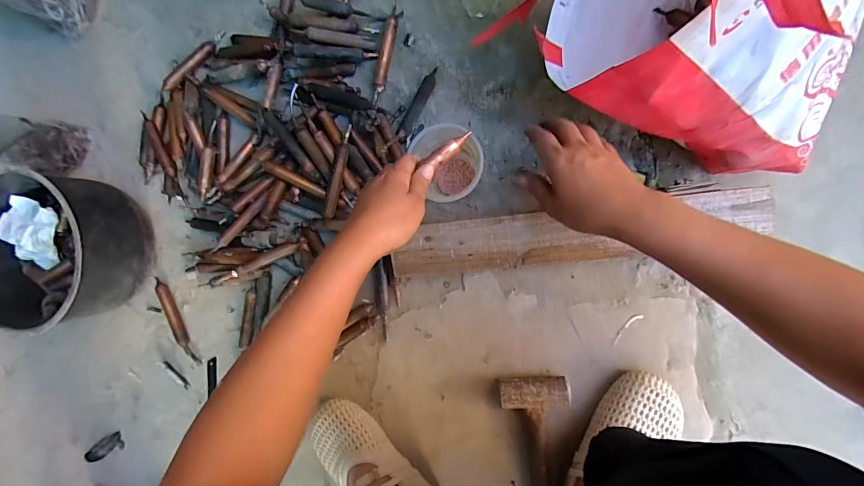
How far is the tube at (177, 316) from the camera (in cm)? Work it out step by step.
Endpoints: (156, 276), (193, 361)
Physical size ≈ 15.3 cm
Size in pixels = √((193 − 156)² + (361 − 276)²) = 93 px
Focal length ≈ 400 px
Depth = focal length × physical size / size in pixels = 400 × 15.3 / 93 = 65.8 cm
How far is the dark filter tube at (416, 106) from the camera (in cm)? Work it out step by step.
Endpoints: (438, 67), (402, 133)
Physical size ≈ 11.2 cm
Size in pixels = √((438 − 402)² + (133 − 67)²) = 75 px
Depth = focal length × physical size / size in pixels = 400 × 11.2 / 75 = 59.7 cm
